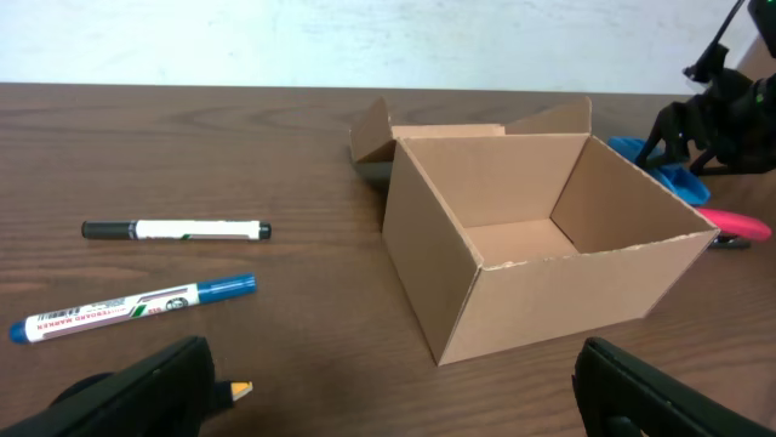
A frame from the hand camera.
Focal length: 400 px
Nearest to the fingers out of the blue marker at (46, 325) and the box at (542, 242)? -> the blue marker
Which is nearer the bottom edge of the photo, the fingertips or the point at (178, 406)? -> the point at (178, 406)
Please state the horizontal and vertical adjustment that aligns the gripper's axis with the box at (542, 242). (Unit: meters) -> 0.148 metres right and 0.117 metres down
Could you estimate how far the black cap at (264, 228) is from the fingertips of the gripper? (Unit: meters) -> approximately 0.255 metres
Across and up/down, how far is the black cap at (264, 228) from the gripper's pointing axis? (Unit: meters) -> 0.104 metres left and 0.079 metres down
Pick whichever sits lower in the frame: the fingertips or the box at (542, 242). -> the fingertips
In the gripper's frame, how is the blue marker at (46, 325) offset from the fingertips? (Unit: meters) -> 0.208 metres left, 0.089 metres down and 0.112 metres forward
